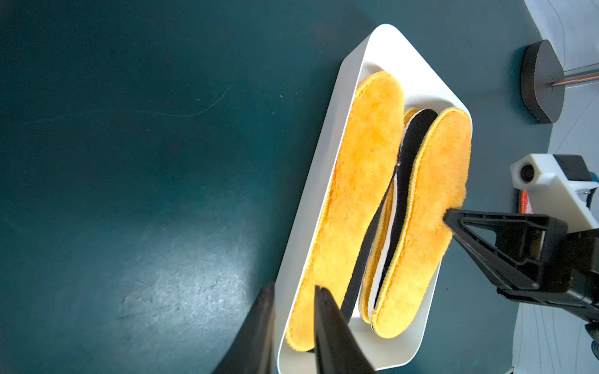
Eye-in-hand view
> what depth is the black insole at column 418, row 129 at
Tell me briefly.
Maybe 20.6 centimetres.
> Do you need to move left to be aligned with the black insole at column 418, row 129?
no
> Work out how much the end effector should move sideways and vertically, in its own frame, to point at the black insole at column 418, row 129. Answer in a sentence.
The gripper should go 12.0 centimetres to the right and 3.9 centimetres up.
